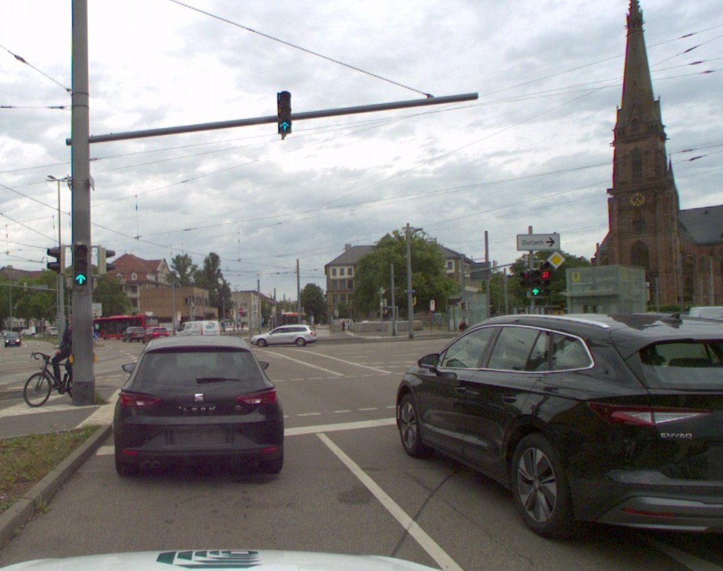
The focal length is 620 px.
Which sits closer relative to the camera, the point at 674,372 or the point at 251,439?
the point at 674,372

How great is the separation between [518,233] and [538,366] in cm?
1634

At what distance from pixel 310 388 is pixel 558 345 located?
428 inches

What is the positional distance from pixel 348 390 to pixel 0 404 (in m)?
7.98

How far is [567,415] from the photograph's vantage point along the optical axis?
4.58 metres

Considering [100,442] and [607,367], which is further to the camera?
[100,442]

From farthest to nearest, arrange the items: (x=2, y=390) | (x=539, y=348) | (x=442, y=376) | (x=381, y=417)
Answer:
1. (x=2, y=390)
2. (x=381, y=417)
3. (x=442, y=376)
4. (x=539, y=348)

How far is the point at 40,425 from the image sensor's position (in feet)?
28.7

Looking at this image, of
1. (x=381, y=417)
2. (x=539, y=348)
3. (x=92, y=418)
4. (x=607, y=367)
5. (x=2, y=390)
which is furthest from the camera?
(x=2, y=390)

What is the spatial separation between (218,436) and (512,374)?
2.56 meters

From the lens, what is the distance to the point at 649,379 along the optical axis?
4.28 metres

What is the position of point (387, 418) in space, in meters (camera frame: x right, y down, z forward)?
(0.30, 2.13, 10.36)

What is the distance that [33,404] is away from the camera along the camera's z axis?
11.1 metres

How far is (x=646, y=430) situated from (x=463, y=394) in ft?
6.81

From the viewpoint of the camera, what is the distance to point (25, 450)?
647 centimetres

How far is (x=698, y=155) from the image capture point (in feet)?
72.3

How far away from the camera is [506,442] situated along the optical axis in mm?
5432

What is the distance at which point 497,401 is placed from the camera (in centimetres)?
555

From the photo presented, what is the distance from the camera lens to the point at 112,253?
11803 millimetres

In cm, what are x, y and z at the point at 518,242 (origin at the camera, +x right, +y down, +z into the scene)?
(445, -124, 2115)

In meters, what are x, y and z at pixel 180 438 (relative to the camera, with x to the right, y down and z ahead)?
(-1.68, 1.40, 5.46)

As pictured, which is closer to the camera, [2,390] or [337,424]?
[337,424]

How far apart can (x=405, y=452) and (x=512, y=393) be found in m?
2.70
